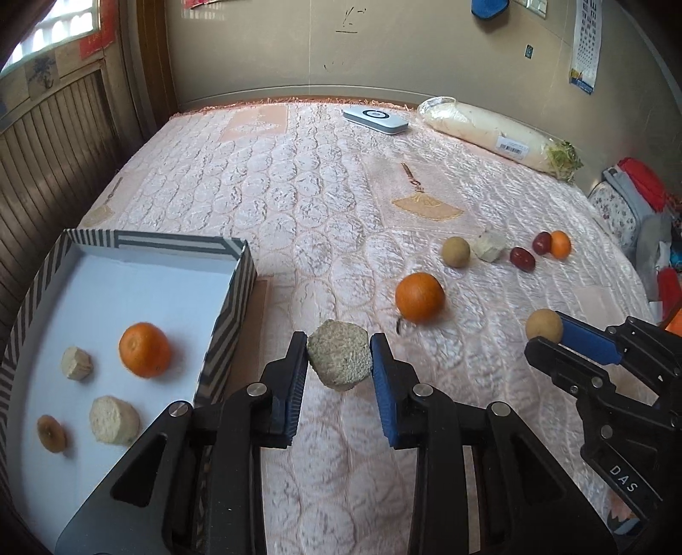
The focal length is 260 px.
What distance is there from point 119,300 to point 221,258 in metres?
0.10

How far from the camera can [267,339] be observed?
15.3 centimetres

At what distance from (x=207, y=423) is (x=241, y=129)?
0.39 meters

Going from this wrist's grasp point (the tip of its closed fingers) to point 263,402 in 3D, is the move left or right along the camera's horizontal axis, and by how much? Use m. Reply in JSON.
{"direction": "left", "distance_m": 0.023}

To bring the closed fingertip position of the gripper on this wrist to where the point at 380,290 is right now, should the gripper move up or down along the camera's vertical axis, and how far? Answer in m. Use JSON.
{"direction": "up", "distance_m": 0.027}

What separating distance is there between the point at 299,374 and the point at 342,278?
100 mm

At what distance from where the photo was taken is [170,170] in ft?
0.87

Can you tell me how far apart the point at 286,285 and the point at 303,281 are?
0.48 inches

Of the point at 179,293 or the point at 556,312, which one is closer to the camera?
the point at 556,312

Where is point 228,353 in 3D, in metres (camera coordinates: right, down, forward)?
(-0.060, 0.041, 0.132)

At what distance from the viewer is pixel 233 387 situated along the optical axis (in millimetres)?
133

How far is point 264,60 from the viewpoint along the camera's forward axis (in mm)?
472

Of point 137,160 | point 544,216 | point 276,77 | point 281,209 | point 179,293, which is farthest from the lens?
point 276,77

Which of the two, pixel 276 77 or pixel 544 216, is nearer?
pixel 544 216

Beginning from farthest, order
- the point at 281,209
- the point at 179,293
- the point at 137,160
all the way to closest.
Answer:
the point at 137,160 > the point at 281,209 > the point at 179,293

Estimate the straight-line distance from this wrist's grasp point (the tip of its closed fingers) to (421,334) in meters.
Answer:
0.06

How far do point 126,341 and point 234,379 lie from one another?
0.227 feet

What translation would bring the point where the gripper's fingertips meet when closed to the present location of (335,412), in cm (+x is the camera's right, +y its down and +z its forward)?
(-0.1, 3.8, 0.0)

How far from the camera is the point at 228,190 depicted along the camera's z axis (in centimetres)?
23.8

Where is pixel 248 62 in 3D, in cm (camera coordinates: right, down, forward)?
(-22.5, -54.7, 46.9)

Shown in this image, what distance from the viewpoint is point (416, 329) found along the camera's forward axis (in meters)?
0.16

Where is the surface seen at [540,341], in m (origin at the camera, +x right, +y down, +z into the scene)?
(0.105, 0.032, 0.103)

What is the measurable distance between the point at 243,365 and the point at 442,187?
266 mm

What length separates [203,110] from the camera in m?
0.40

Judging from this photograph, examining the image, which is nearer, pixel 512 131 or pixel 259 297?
pixel 259 297

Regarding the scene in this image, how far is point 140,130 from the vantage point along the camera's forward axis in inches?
16.78

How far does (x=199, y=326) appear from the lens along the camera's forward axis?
0.15 metres
